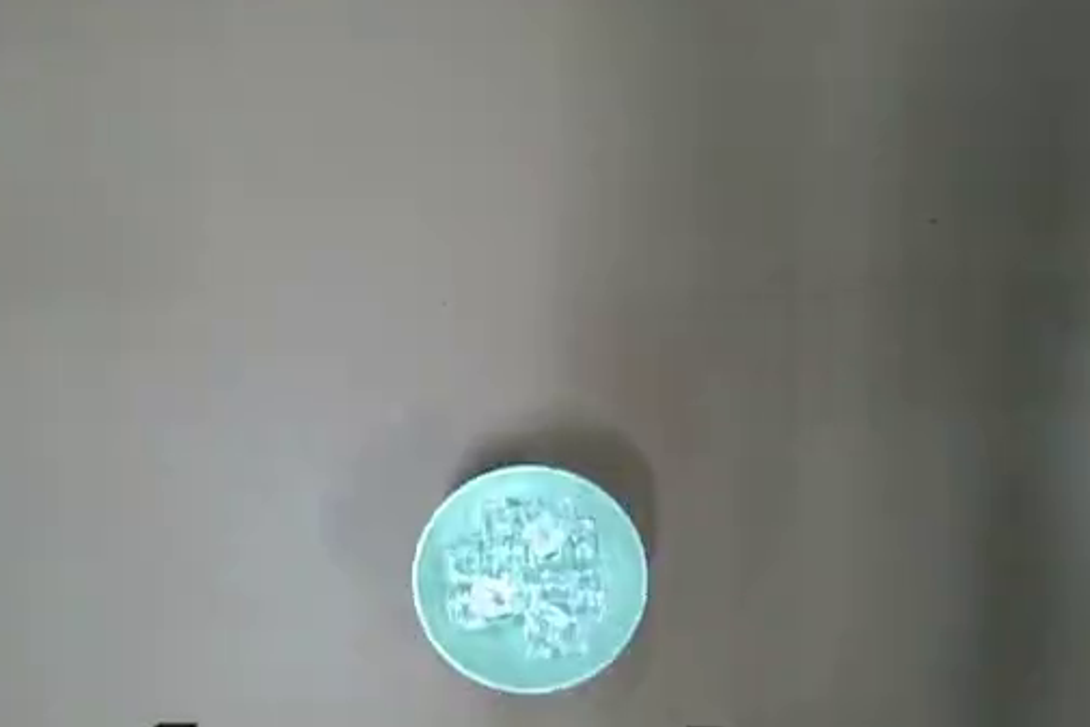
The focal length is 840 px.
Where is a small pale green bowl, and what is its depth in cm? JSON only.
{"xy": [495, 661], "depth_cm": 50.6}
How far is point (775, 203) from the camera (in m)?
0.496
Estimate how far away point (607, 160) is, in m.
0.495
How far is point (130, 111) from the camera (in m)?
0.497
